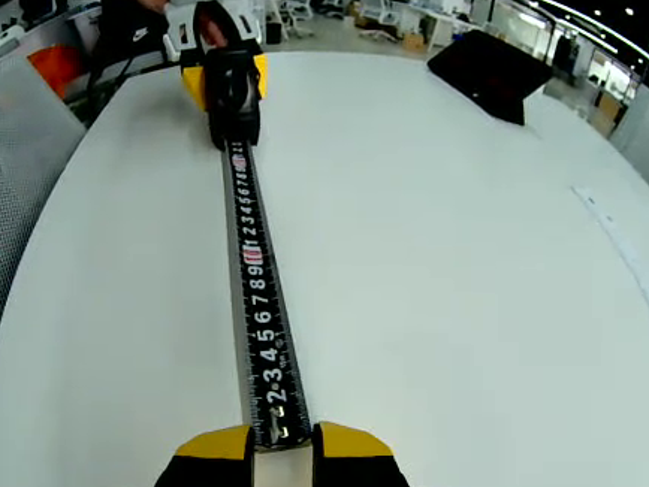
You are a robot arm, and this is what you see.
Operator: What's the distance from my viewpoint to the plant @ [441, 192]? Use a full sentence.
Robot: There isn't a plant in this view.
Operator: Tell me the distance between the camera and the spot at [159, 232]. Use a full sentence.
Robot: The spot at [159, 232] has a depth from the camera of 7.4 inches.
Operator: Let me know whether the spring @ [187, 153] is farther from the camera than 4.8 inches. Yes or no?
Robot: There isn't a spring in this view.
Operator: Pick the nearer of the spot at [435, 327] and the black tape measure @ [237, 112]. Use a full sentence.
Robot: Comparing the spot at [435, 327] with the black tape measure @ [237, 112], the nearer to the camera is the spot at [435, 327].
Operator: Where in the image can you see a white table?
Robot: [444, 277]
